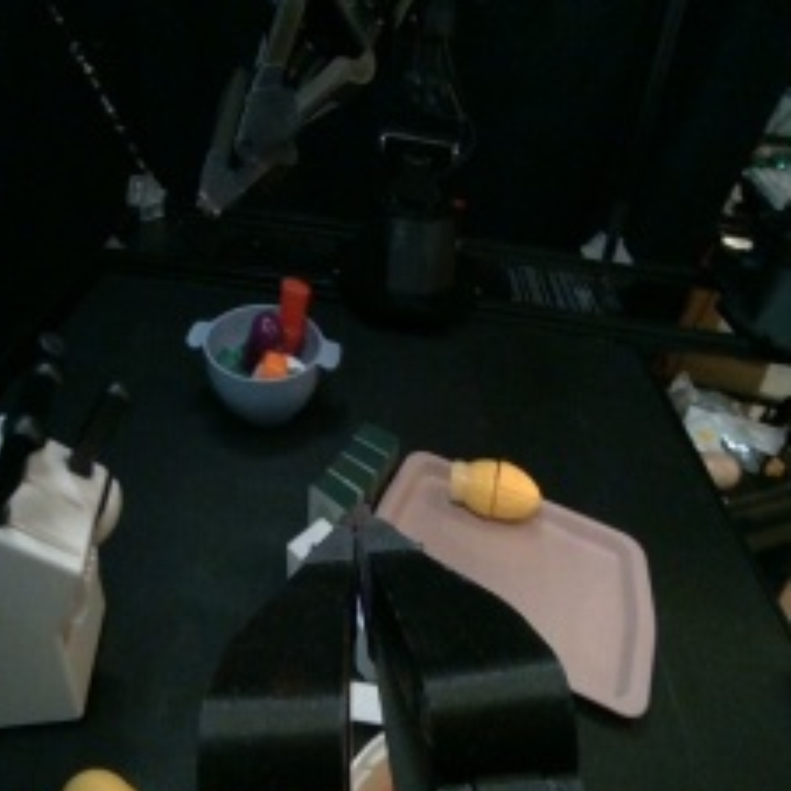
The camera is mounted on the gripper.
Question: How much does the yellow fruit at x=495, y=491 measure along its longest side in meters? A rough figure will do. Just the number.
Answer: 0.08

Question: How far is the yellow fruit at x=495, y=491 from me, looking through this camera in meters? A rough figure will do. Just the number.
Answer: 0.46

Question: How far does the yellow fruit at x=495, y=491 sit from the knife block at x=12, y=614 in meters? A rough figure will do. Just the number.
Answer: 0.35

